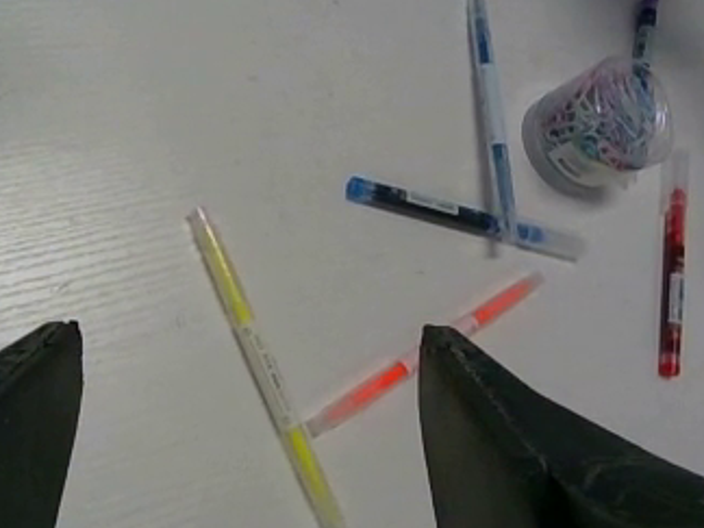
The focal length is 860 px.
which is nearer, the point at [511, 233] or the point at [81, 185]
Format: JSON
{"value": "point at [81, 185]"}

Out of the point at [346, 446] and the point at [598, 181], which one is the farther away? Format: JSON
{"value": "point at [598, 181]"}

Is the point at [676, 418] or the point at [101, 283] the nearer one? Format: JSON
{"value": "point at [101, 283]"}

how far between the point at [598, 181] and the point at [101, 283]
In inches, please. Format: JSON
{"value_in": 10.7}

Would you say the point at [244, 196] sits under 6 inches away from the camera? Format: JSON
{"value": false}

